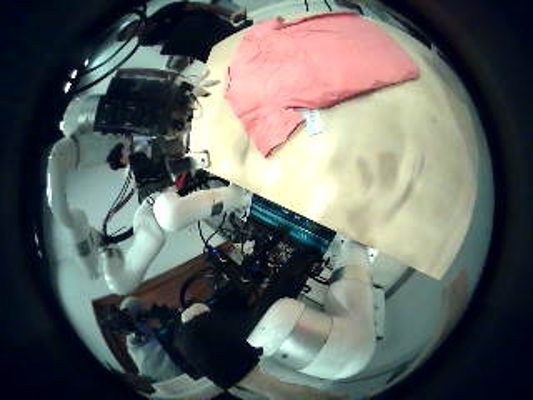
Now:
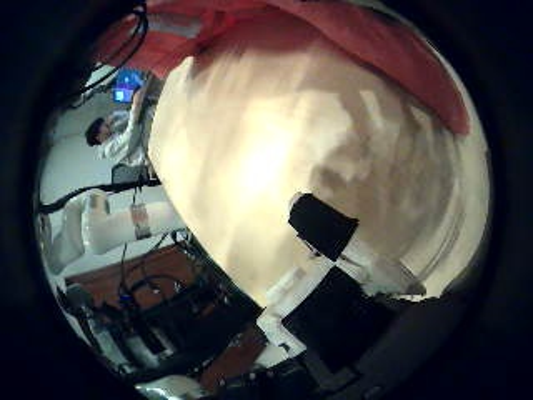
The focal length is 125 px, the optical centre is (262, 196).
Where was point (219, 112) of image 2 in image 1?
[274, 115]
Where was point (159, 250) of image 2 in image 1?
[196, 258]
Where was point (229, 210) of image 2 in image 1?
[294, 164]
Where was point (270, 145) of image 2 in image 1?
[311, 126]
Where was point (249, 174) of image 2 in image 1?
[303, 141]
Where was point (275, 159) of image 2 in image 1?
[315, 131]
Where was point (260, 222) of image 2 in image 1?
[314, 162]
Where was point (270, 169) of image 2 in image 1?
[314, 135]
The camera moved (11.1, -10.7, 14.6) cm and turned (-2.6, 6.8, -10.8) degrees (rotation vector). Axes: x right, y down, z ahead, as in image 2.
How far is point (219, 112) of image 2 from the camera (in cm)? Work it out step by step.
In image 1: (274, 115)
Lens distortion: too large to triangulate
Depth: about 16.9 cm
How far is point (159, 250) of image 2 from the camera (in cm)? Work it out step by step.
In image 1: (196, 258)
Lens distortion: too large to triangulate
Depth: about 116.5 cm
